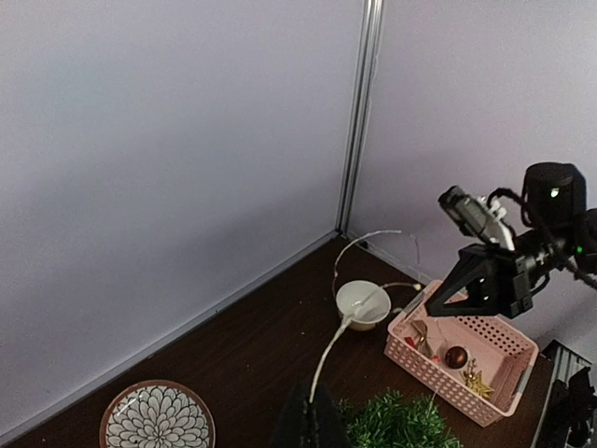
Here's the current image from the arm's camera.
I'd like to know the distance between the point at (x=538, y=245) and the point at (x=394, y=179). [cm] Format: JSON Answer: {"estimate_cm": 52.6}
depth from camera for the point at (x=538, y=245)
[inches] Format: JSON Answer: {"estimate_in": 11.3}
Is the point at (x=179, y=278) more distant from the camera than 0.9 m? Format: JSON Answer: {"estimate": false}
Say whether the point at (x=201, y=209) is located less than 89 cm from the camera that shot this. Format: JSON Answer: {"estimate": true}
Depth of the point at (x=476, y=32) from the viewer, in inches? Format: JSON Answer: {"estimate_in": 19.4}
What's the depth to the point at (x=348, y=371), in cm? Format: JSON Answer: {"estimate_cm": 57.1}
